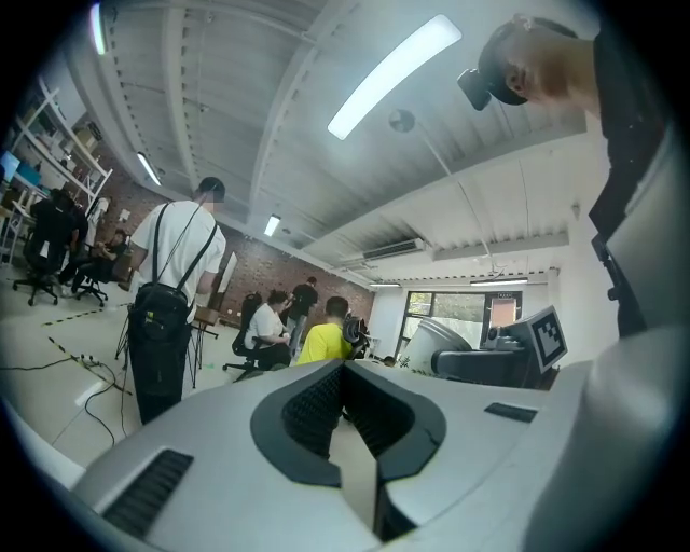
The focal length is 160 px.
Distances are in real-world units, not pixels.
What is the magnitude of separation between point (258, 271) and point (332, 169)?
3308 millimetres

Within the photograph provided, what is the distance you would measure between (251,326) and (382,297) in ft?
16.893

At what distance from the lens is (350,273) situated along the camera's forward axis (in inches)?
222.97

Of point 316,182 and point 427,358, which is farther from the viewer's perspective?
point 316,182

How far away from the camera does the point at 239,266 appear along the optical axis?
12.677ft

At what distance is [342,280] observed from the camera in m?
5.572

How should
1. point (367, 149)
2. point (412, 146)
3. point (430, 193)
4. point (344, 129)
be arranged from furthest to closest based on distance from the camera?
point (430, 193) > point (367, 149) > point (412, 146) > point (344, 129)

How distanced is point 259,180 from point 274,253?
240.9 cm

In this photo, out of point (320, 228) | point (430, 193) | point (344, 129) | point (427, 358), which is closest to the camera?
point (427, 358)

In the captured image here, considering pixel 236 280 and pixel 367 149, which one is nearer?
pixel 367 149

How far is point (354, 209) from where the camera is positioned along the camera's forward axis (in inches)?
107.59

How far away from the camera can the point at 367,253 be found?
3.835m

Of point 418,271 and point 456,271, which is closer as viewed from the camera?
point 456,271

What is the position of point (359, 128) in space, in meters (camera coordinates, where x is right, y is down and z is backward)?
(0.154, -1.524, -1.351)

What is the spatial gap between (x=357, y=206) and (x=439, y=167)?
4.612 ft

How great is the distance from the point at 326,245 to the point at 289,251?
1.136 meters

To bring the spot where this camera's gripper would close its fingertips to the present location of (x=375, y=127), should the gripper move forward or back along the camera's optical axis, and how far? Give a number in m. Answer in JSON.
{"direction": "forward", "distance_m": 1.189}

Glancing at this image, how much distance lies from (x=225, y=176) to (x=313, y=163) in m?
1.954

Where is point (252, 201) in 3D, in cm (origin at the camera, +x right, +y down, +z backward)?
(-179.4, -147.2, -279.9)

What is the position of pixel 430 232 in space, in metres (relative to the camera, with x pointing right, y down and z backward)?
(1.556, -0.795, -2.715)

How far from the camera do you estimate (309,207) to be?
297.7 centimetres

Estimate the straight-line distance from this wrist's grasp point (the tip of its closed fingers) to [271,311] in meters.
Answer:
2.007

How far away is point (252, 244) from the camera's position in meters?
4.084

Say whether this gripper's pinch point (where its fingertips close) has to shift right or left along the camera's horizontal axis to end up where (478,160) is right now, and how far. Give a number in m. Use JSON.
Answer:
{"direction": "right", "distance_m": 1.295}

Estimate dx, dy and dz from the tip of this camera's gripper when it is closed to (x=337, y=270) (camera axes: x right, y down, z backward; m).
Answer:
(-0.228, -0.255, -5.302)

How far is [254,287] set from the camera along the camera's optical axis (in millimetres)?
4045

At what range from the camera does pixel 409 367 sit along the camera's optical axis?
161mm
